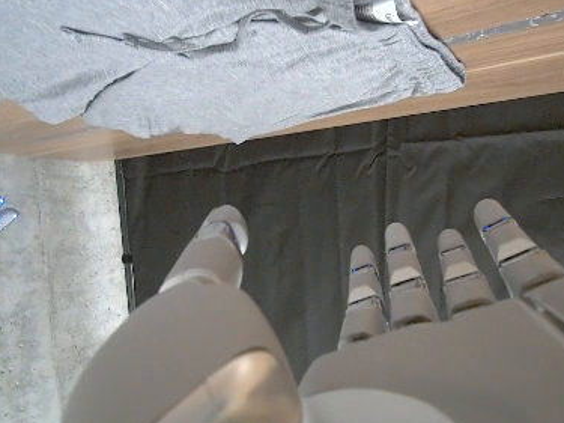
| foreground pick, the point at <2, 5> vs the point at <426, 222> | the point at <2, 5> |
| foreground pick, the point at <121, 148> vs the point at <212, 97> | the point at <212, 97> |
| foreground pick, the point at <196, 0> vs the point at <518, 170> | the point at <196, 0> |
| Euclidean distance the point at <518, 170> to the point at <2, 5> | 63.5 centimeters |
| depth of the point at <483, 191> | 54.1 centimeters |
